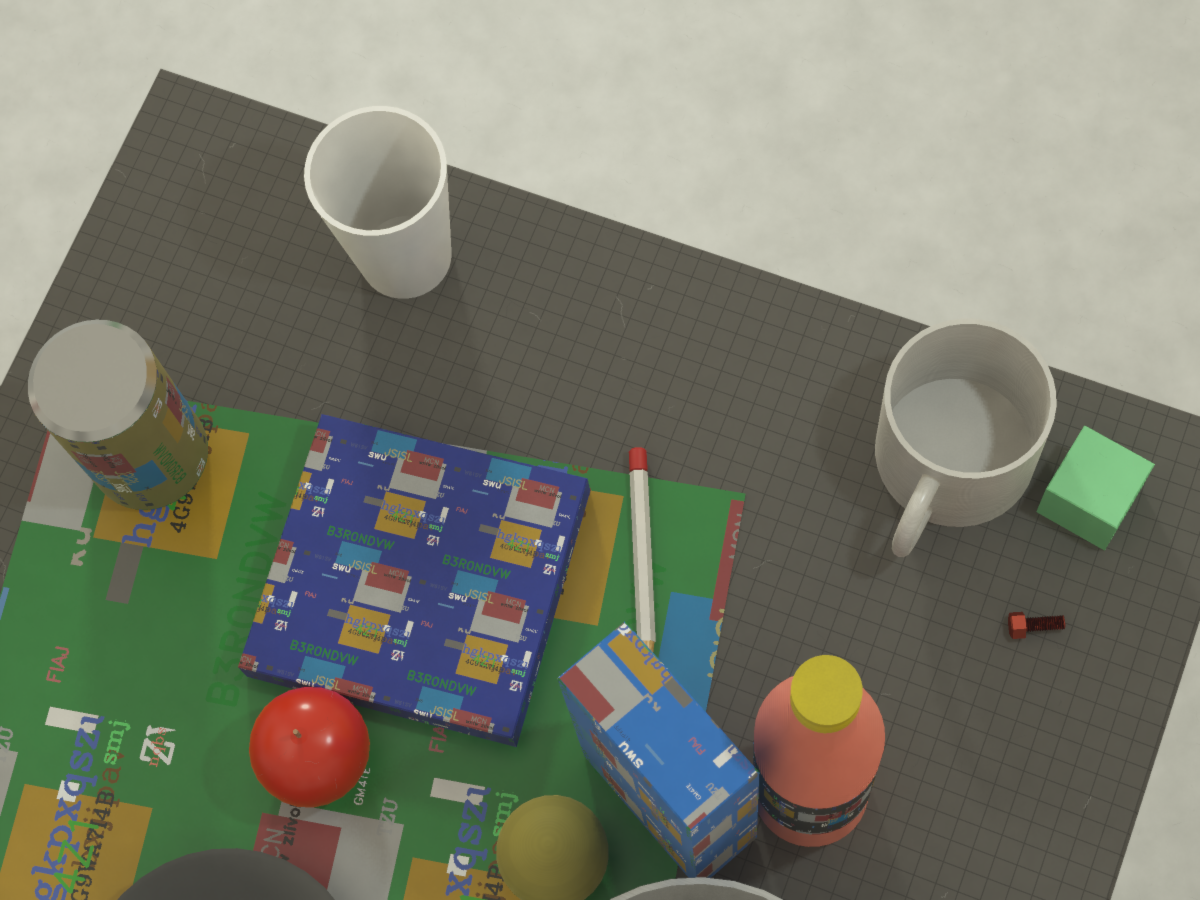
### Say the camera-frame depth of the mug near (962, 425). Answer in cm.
120.0 cm

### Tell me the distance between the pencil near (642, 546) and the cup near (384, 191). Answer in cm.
24.9 cm

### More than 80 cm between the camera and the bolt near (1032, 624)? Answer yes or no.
yes

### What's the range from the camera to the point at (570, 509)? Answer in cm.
117.7 cm

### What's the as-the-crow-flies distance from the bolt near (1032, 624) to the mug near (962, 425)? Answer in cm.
11.7 cm

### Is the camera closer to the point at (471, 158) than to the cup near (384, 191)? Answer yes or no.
no

